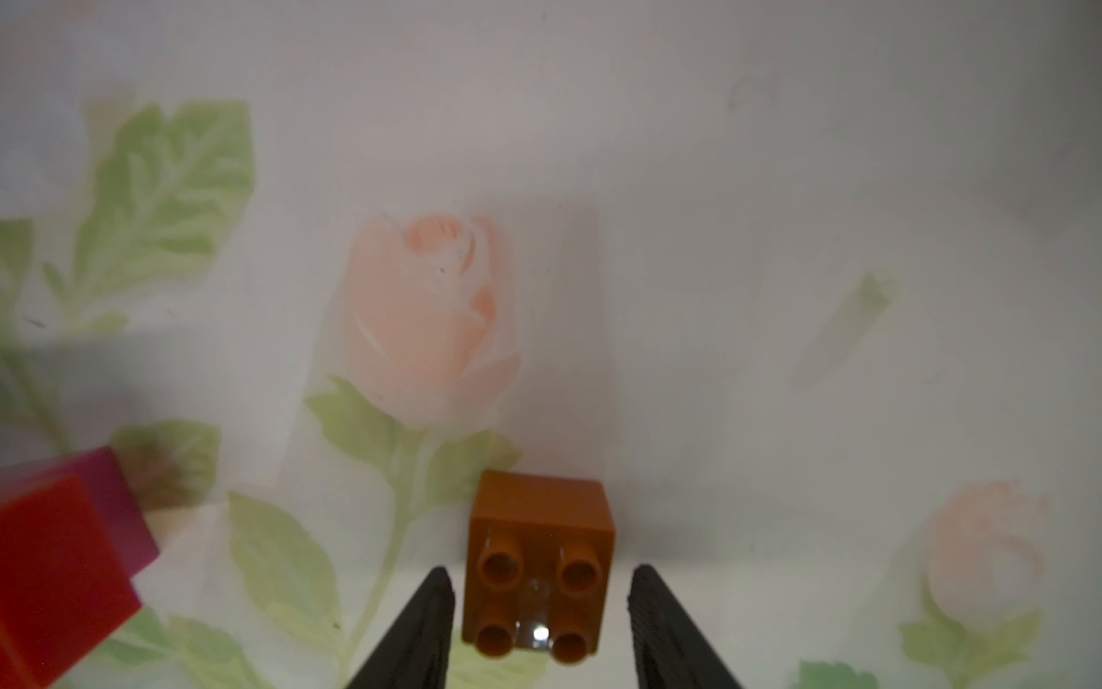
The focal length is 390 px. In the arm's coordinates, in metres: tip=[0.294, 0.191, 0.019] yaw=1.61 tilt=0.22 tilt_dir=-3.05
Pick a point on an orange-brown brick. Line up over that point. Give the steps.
Orange-brown brick: at (541, 541)
Going straight down, the gripper lands at: (543, 580)
Error right in the picture ≈ 0.000 m
Error up in the picture ≈ 0.016 m
Picture right, in the arm's axes = (cos(yaw), sin(yaw)) = (cos(1.61), sin(1.61)) = (-0.039, 0.999)
Picture up, in the arm's axes = (-sin(yaw), cos(yaw)) = (-0.999, -0.039)
Move = error right * picture right + error up * picture up = 0.000 * (-0.039, 0.999) + 0.016 * (-0.999, -0.039) = (-0.016, -0.001) m
Goal = tip + move = (0.294, 0.191) + (-0.016, -0.001) = (0.278, 0.190) m
Length of the move = sqrt((-0.016)^2 + (-0.001)^2) = 0.016 m
Lined up before the move (within 0.02 m)? 0.016 < 0.02, so yes
